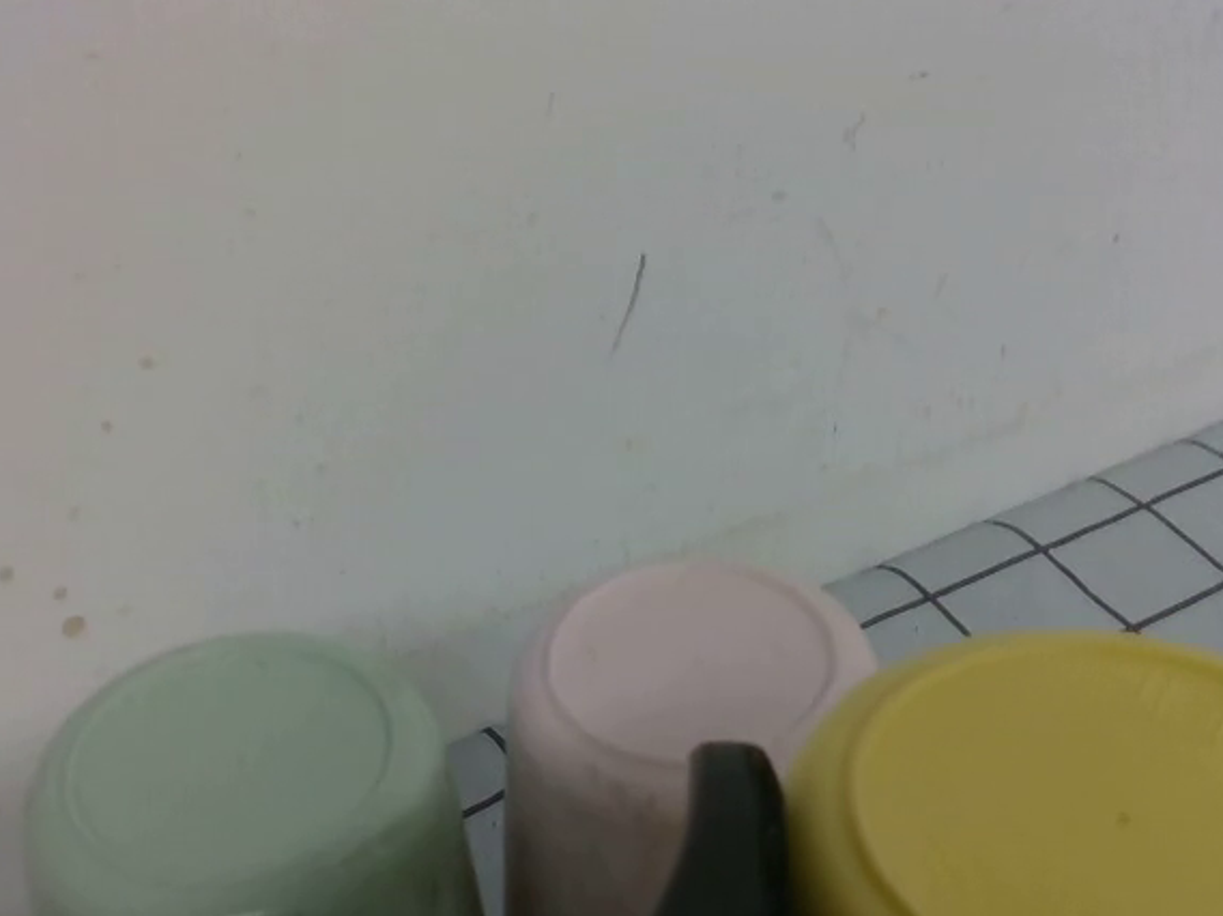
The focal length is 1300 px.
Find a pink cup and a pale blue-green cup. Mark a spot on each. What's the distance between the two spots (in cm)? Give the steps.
Pink cup: pixel (660, 742), depth ≈ 18.0 cm
Pale blue-green cup: pixel (254, 831), depth ≈ 16.2 cm
Offset in the image plane ≈ 5.1 cm
Depth offset = 18.0 − 16.2 = 1.8 cm
Distance = √(offset in the image plane² + depth offset²) = √(5.1² + 1.8²) = 5.4 cm
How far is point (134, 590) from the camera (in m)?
0.29
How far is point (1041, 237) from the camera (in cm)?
38.8
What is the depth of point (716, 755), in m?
0.12
